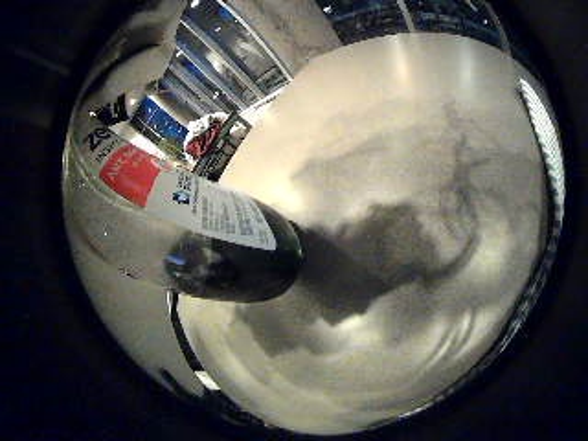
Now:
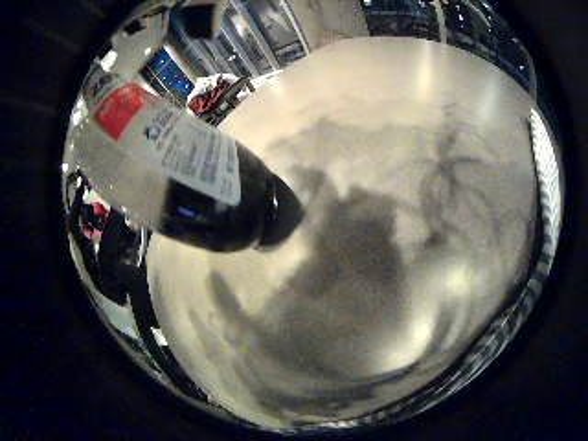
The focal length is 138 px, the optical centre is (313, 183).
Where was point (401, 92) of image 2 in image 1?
[394, 100]
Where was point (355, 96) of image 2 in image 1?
[353, 116]
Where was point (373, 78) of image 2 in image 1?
[363, 91]
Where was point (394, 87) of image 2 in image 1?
[386, 96]
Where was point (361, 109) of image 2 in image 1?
[362, 129]
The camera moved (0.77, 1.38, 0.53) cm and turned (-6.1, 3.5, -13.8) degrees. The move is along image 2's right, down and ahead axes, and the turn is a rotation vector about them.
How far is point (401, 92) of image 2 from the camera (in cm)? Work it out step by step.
Same point in image 1: (394, 100)
Lens distortion: too large to triangulate
Estimated depth: about 9.8 cm
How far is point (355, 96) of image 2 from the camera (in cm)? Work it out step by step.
Same point in image 1: (353, 116)
Lens distortion: too large to triangulate
Estimated depth: about 11.5 cm
